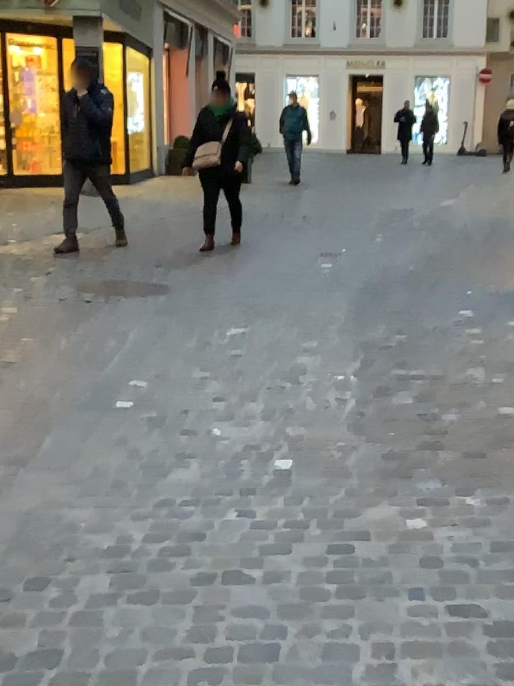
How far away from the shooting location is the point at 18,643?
8.64 ft

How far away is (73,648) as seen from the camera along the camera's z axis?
8.54 feet

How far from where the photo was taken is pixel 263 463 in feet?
12.8

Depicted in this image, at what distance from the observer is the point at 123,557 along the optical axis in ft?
10.2

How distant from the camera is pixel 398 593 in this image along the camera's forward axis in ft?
9.26

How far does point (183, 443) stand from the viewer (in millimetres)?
4138

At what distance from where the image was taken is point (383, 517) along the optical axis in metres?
3.35

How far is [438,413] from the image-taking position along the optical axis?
4.46m
